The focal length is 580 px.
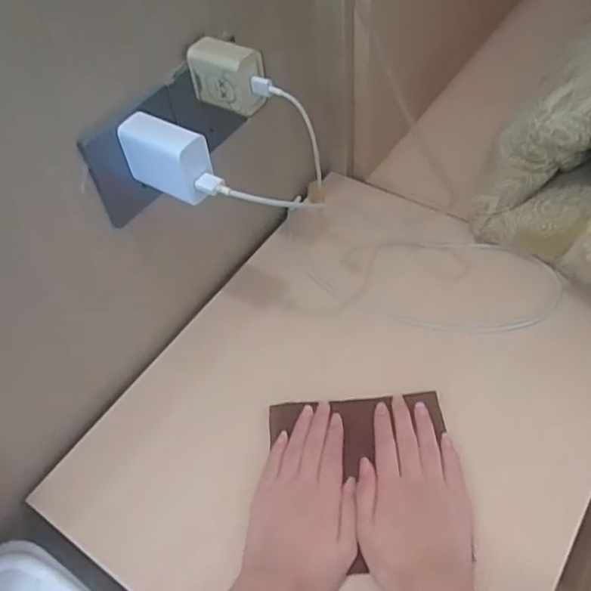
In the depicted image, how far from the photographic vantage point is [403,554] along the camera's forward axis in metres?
0.410

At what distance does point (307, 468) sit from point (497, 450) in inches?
6.76

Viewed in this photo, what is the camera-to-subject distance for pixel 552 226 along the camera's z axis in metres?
0.572

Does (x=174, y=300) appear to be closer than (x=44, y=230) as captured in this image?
No

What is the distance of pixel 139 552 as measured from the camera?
463 mm

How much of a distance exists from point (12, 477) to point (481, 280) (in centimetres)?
47.1

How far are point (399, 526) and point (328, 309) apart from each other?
0.237m

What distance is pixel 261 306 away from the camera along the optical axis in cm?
60.6

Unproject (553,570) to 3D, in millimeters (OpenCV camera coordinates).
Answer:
(196, 208, 436)

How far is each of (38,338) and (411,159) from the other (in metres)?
0.489

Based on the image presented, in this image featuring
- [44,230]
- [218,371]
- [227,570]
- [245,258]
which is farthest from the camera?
[245,258]

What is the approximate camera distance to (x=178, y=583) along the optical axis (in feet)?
1.479

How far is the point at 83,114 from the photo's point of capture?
403 mm

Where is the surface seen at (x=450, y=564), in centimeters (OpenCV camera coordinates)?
(10.6, 18.5, 39.6)

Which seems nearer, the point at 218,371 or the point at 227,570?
the point at 227,570

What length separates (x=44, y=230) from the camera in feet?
1.360

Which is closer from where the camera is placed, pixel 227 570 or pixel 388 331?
pixel 227 570

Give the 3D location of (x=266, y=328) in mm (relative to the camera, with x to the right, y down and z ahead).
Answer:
(-30, 34, 589)

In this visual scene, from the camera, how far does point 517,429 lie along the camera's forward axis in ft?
1.701

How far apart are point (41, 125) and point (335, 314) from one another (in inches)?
13.02

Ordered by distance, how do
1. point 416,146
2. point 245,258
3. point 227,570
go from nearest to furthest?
point 227,570, point 245,258, point 416,146

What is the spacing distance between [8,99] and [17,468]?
284 millimetres

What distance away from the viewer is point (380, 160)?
739mm
